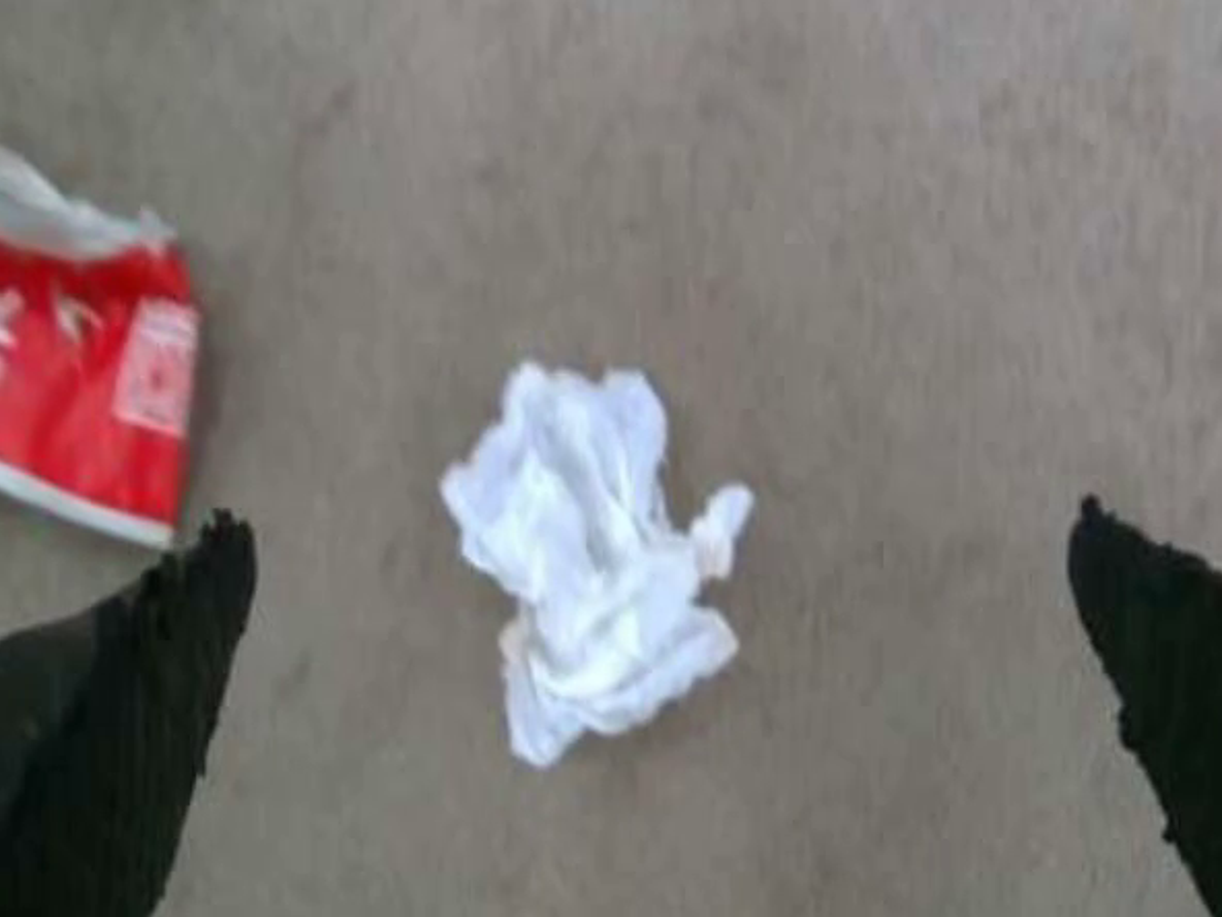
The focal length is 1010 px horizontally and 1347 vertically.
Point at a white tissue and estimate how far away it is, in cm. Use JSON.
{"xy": [556, 498], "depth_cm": 35.4}
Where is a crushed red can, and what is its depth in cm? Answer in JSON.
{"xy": [11, 323], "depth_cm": 38.5}
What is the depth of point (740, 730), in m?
0.350
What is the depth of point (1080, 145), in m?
0.404
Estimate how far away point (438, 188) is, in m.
0.409
